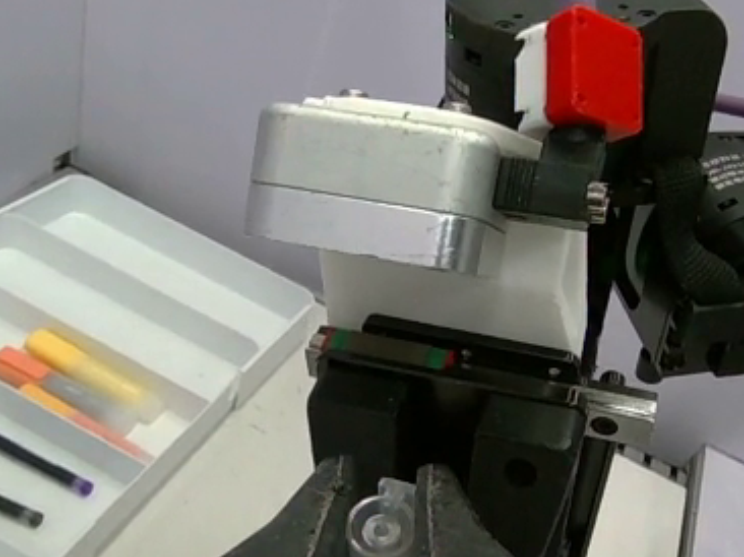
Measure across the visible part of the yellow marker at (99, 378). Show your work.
Real size ≈ 11.6 cm
Edge pixels: (31, 336), (157, 414)
Size in pixels = √((157 - 31)² + (414 - 336)²) = 148 px
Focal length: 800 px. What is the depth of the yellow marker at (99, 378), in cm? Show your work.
Distance from the camera = focal length · real size / size in pixels = 800 · 11.6 / 148 = 62.7 cm
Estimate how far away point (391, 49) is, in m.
0.70
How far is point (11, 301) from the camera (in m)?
0.64
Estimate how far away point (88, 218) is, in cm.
77.6
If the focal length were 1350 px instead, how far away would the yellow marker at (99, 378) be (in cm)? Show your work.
Distance from the camera = focal length · real size / size in pixels = 1350 · 11.6 / 148 = 105.8 cm
